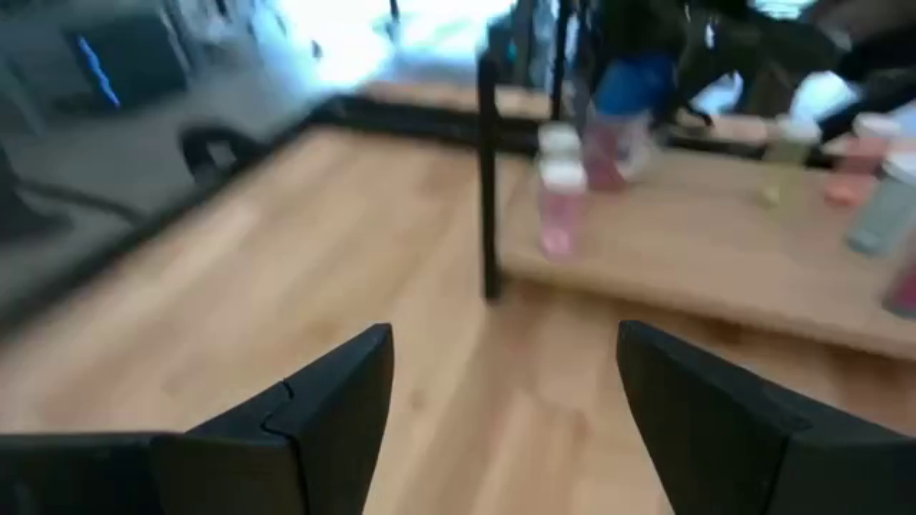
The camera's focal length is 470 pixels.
If a zoomed-in crop is centered on the bottle at [876, 128] and I want it on the blue cap at [637, 80] instead, which way do I slide the crop, left or right?
Left

If this photo were flipped left-to-right, would the bottle at [876, 128] be to the right or left of the blue cap at [637, 80]?
Left

